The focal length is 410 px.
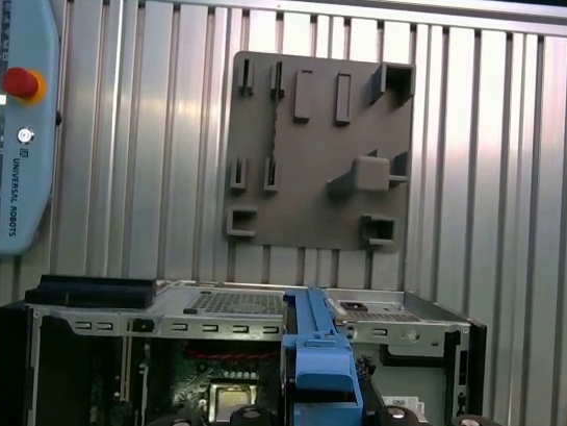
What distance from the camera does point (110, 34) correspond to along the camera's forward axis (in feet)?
1.537

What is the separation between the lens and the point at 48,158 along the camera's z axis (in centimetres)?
42.3

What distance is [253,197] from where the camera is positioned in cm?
46.4

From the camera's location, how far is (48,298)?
0.309 m

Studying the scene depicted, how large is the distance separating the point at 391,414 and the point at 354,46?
454 mm

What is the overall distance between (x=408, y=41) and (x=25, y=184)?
0.450 m

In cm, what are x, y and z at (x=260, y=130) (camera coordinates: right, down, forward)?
(-2.5, -9.2, 46.7)

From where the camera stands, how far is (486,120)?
49.0 cm

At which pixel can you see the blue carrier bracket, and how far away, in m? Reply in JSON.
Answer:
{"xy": [317, 367], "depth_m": 0.127}

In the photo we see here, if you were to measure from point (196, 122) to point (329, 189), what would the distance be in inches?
6.62

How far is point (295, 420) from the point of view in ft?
0.392

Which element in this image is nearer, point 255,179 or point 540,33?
point 255,179

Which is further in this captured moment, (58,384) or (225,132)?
(225,132)

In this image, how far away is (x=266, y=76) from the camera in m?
0.469

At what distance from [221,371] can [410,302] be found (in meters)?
0.220

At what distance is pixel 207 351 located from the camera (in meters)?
0.307

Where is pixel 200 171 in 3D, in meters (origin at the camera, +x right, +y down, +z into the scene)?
(-0.094, -0.047, 0.468)

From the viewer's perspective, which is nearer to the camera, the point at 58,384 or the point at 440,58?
the point at 58,384
